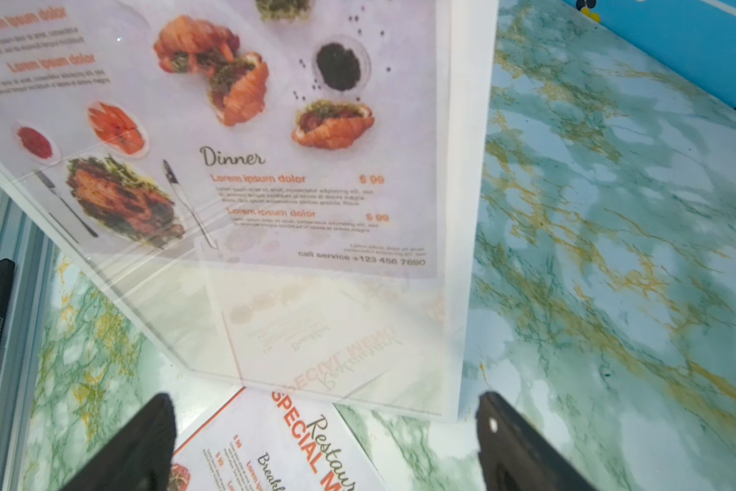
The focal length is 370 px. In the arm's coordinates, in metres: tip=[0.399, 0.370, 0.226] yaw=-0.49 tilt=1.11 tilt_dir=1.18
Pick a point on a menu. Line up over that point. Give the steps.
Menu: pixel (274, 476)
Going straight down, the gripper lands at: (375, 467)
Gap right in the image ≈ -0.074 m
Gap up in the image ≈ -0.004 m
Image right, in the arm's axes = (cos(yaw), sin(yaw)) = (cos(-0.49), sin(-0.49)) = (0.882, -0.471)
Image up, in the arm's axes = (-sin(yaw), cos(yaw)) = (0.471, 0.882)
Move = gap right × image right + gap up × image up = -0.074 × (0.882, -0.471) + (-0.004) × (0.471, 0.882) = (-0.067, 0.031) m
New position = tip + move = (0.399, 0.370) + (-0.067, 0.031) = (0.332, 0.401) m
Distance to move = √((-0.067)² + 0.031²) = 0.074 m
Lined up already (within 0.02 m)? 0.074 ≥ 0.02, so no
